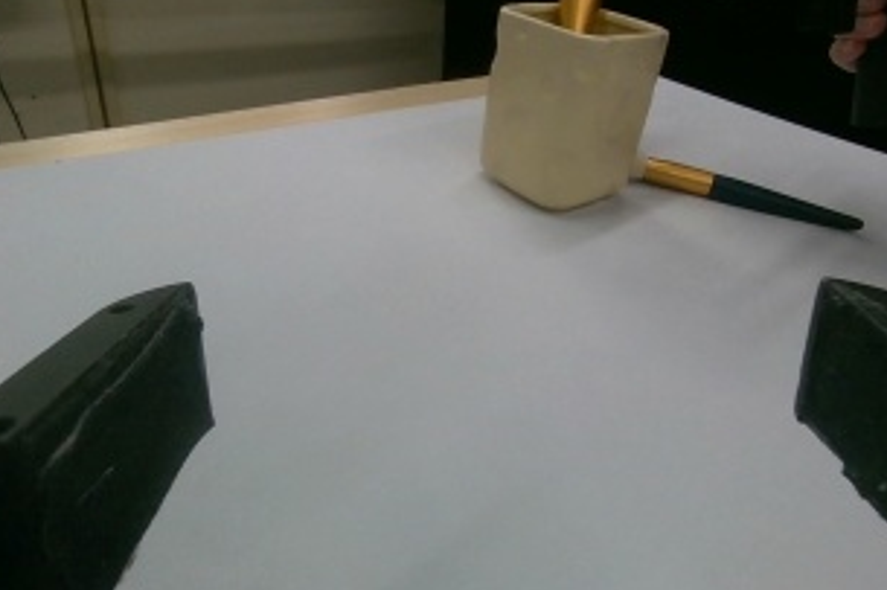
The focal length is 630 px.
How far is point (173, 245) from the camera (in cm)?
32.1
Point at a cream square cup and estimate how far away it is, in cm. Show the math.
Pixel: (568, 91)
Opposite edges: (555, 206), (581, 37)
Apparent span = √((581 − 555)² + (206 − 37)²) = 171 px
Physical span ≈ 10.0 cm
Distance = focal length × physical span / apparent span = 630 × 10.0 / 171 = 36.8 cm
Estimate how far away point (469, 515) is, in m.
0.205
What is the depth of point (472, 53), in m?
1.443
